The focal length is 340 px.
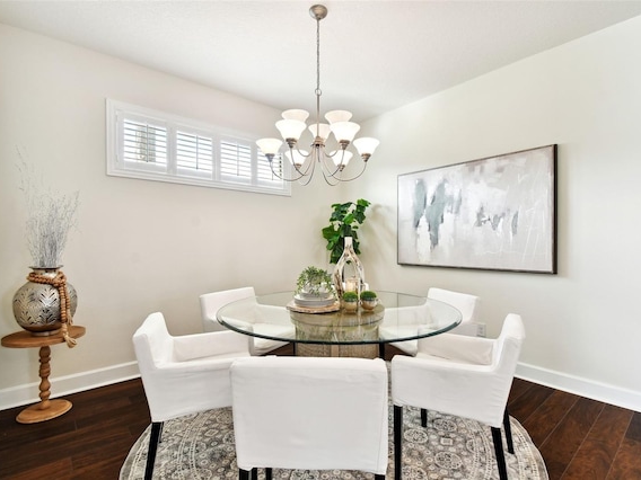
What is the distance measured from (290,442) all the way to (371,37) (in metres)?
2.74

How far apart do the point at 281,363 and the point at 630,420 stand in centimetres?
254

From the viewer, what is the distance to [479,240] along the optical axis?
321 cm

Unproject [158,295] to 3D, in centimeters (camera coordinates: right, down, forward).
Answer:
(-151, 52, 317)

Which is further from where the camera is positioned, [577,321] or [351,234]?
[351,234]

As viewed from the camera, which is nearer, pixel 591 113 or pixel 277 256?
pixel 591 113

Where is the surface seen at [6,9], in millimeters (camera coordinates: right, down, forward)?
(-2162, -1589, 2354)

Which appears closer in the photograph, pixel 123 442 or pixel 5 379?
pixel 123 442

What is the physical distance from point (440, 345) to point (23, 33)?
12.4ft

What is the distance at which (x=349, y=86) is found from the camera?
3407 mm

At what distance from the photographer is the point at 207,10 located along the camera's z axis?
232 cm

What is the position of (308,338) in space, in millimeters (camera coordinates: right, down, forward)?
(-56, 477, 1621)

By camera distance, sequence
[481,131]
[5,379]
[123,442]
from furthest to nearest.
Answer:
[481,131] > [5,379] > [123,442]

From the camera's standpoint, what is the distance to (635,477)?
1.69 meters

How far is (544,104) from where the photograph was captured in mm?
2824

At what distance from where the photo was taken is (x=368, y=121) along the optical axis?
4370 millimetres

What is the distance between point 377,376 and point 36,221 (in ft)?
9.24

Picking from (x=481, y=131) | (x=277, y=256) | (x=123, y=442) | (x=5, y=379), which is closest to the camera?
(x=123, y=442)

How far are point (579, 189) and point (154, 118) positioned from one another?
372 cm

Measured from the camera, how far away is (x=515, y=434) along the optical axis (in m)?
2.04

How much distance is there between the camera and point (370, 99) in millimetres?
3747

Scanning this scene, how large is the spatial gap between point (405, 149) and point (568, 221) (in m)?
1.84

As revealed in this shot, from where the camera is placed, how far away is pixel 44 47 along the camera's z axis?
8.71 feet
